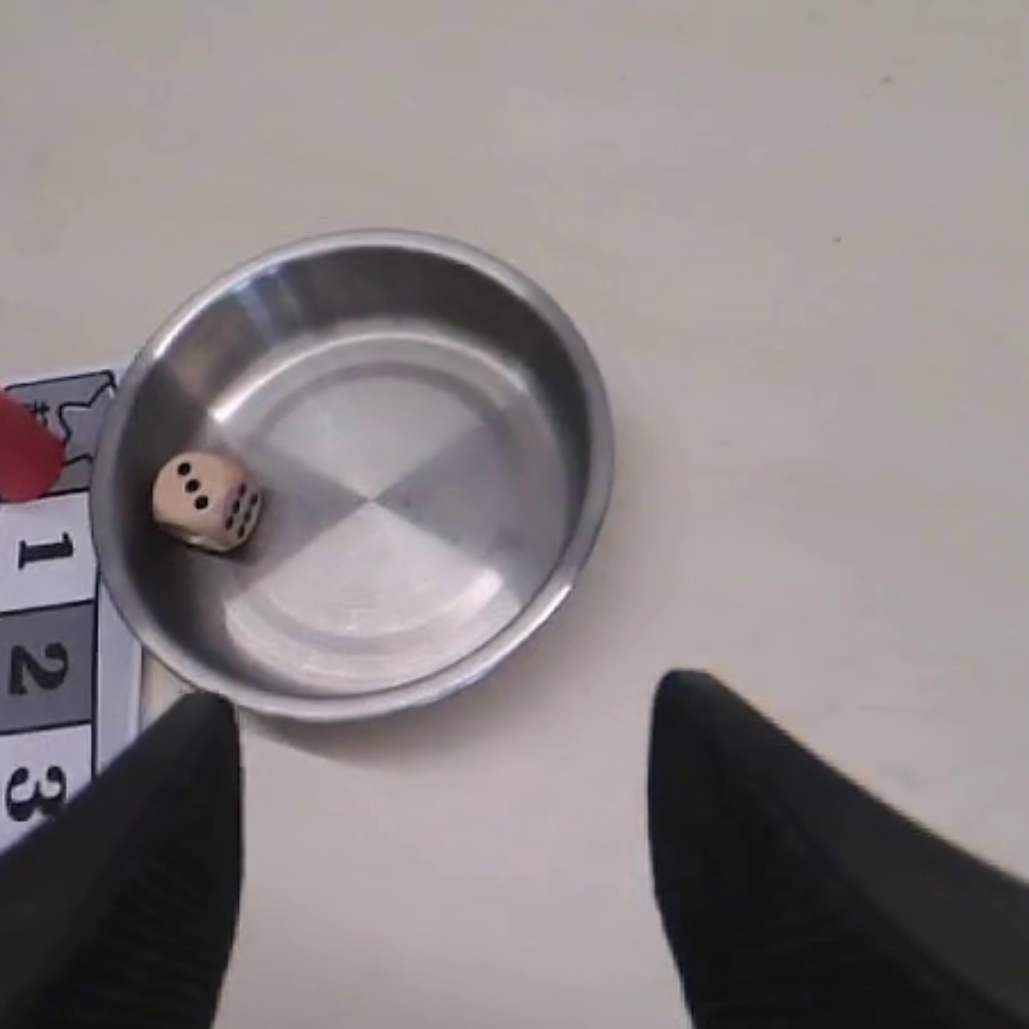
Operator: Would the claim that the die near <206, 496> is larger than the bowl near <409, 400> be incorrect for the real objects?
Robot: yes
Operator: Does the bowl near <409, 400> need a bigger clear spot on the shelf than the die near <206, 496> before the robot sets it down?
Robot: yes
